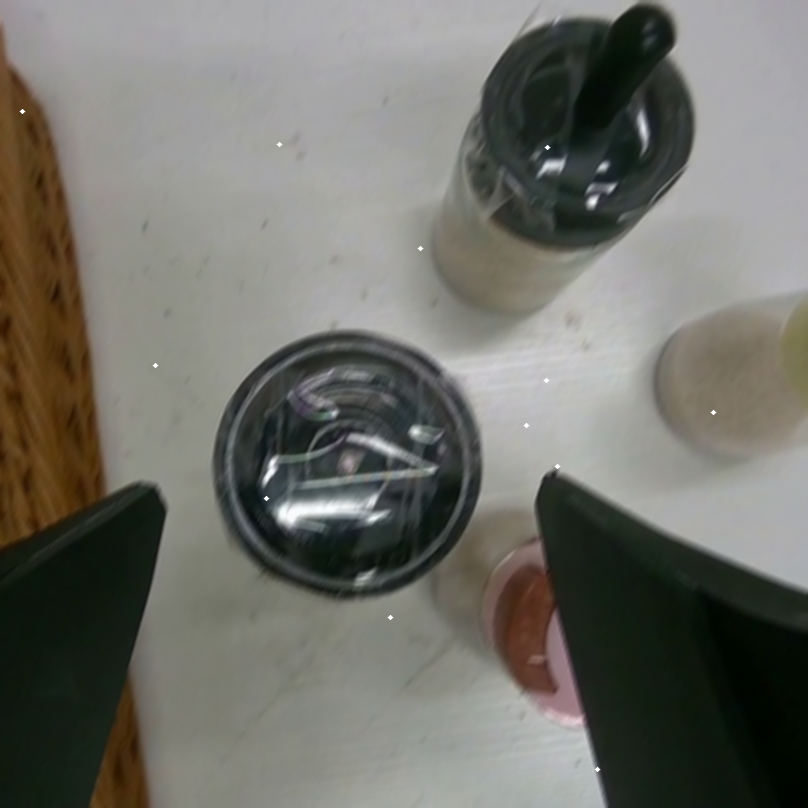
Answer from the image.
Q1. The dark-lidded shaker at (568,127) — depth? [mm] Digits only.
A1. 185

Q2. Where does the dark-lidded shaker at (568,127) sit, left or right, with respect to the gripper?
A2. right

